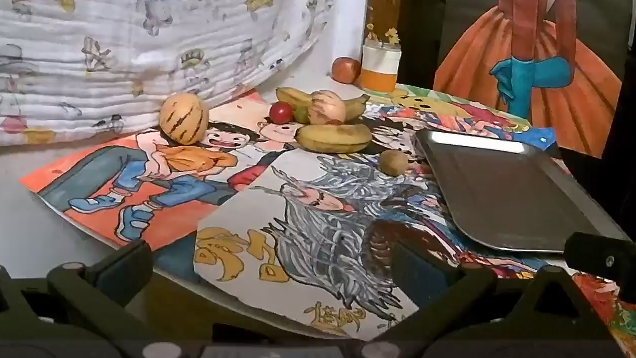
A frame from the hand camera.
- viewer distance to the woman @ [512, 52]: 0.85 meters
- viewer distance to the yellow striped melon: 0.37 meters
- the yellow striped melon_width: 0.05 meters
